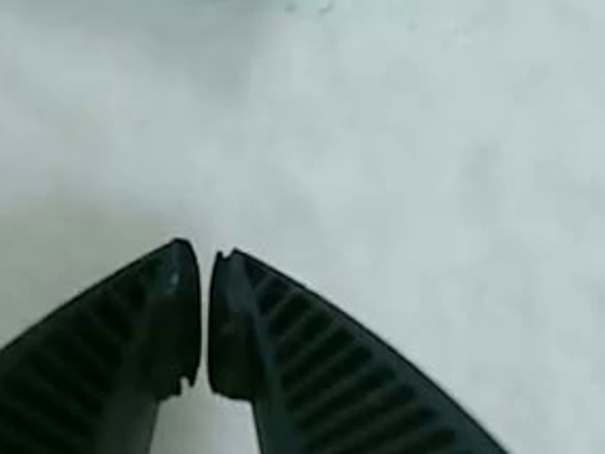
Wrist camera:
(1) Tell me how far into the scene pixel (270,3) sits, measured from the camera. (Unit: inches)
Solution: 7.1
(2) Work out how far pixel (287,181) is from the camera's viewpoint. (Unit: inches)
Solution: 7.0
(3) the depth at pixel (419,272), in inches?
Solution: 7.2
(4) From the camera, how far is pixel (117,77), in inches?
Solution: 6.8
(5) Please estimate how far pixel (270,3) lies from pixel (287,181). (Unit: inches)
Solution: 1.3
